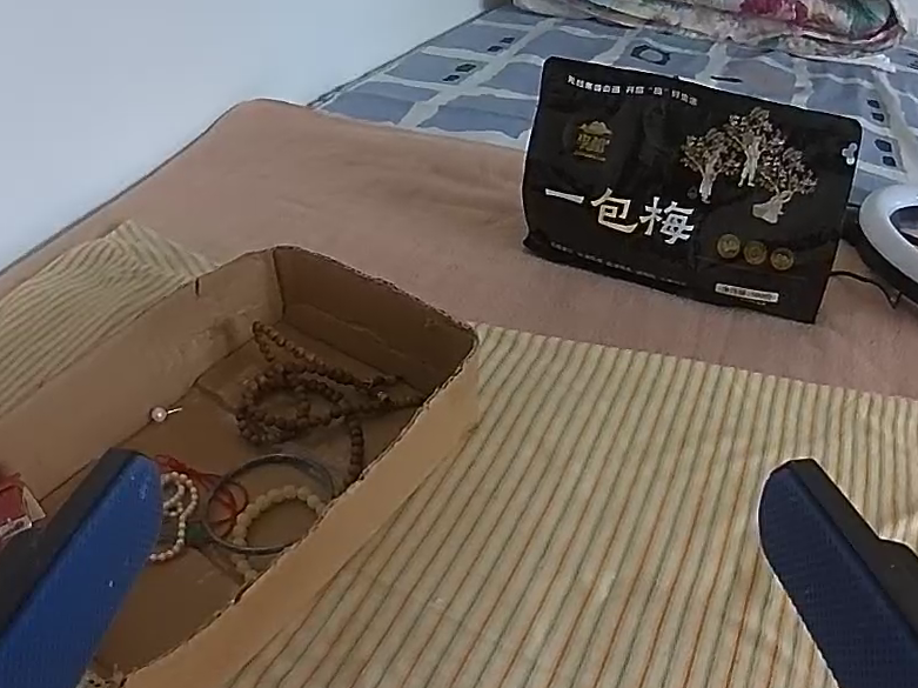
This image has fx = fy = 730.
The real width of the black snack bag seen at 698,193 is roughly 147 mm.
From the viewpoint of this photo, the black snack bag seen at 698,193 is 493 mm away.
